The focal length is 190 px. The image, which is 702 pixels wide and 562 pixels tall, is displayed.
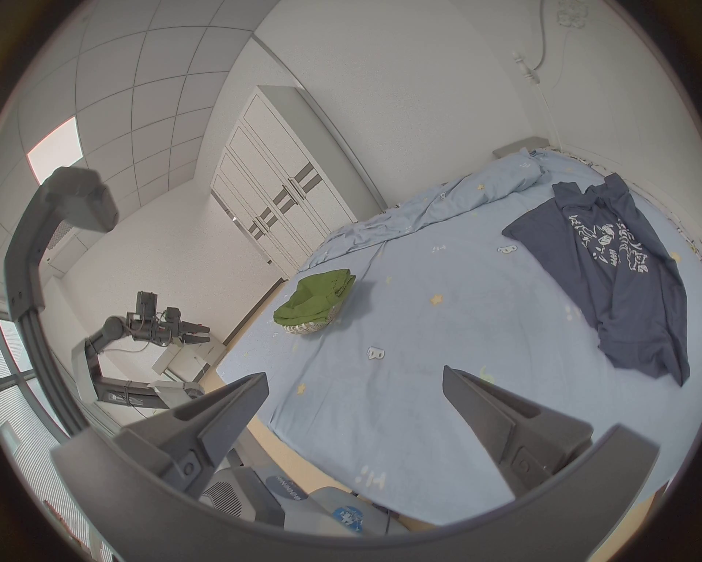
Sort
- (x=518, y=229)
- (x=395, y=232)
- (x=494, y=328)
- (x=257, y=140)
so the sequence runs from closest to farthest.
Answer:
(x=494, y=328)
(x=518, y=229)
(x=395, y=232)
(x=257, y=140)

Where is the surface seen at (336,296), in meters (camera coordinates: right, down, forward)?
(-0.039, 0.042, 0.579)

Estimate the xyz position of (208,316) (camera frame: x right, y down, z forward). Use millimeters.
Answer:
(-2405, 581, 2758)

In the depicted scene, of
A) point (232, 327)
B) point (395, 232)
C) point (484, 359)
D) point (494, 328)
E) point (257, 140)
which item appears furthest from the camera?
point (232, 327)

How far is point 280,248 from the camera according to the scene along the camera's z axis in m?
2.341

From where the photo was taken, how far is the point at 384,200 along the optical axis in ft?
6.158

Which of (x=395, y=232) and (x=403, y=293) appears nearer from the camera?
(x=403, y=293)

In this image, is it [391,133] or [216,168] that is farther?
[216,168]

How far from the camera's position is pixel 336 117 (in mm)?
1455

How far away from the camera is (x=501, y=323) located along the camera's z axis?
11.35 inches

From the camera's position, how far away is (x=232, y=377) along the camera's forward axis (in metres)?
0.758

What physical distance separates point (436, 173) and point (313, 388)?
1.828 metres

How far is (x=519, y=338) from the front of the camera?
24.4 cm

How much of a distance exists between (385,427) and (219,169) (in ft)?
8.973

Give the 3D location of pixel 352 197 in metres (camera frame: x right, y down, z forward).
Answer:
(0.026, -0.768, 1.618)

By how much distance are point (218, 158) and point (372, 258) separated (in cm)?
317.6

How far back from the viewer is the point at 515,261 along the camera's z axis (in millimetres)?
359

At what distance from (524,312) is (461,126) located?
1.646 meters

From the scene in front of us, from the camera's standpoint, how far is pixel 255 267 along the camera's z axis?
339.8 centimetres

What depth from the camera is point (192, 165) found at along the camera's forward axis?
255.4 cm

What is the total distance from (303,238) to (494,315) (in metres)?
1.968

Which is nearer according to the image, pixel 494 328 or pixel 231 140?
pixel 494 328

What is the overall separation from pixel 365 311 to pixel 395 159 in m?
1.610
